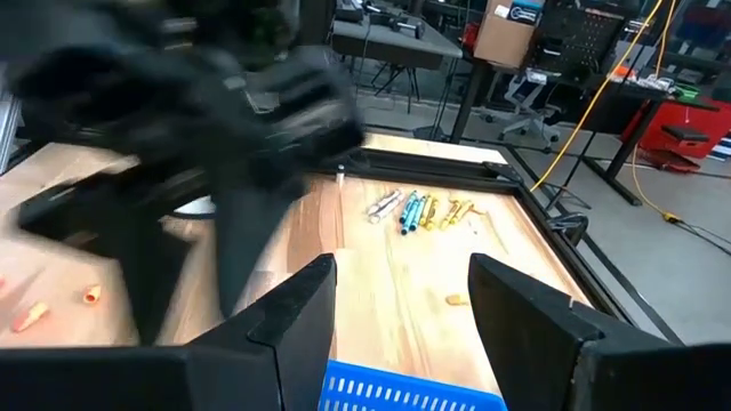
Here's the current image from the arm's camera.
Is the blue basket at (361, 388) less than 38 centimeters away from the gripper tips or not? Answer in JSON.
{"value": true}
